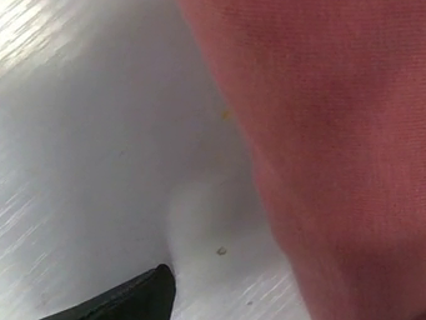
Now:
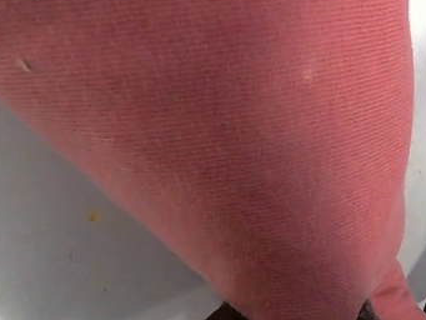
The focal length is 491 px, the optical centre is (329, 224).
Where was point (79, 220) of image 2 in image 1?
[214, 114]
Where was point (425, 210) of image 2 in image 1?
out of view
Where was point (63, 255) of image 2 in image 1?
[195, 142]
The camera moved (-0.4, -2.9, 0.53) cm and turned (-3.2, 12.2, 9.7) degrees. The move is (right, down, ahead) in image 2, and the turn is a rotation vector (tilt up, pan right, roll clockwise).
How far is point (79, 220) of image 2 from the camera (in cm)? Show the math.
Match in image 1: (214, 114)
Lens distortion: small
Without the rotation = (214, 114) rotated by (3.2, -12.2, -9.7) degrees = (72, 107)
Disparity in y = 107 - 220 = -113 px
Pixels from centre = 107 - 224 = -117 px
Depth = (focal length * move down - pixels from centre * move ahead) / disparity = (491 * (-2.9) - (-117) * 0.53) / (-113) = (-1423.9 - (-62.01)) / (-113) = -1361.89 / (-113) = 12.1 cm
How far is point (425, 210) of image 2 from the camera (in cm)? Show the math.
Match in image 1: out of view, so can't triangulate
Depth by eye: about 20.3 cm
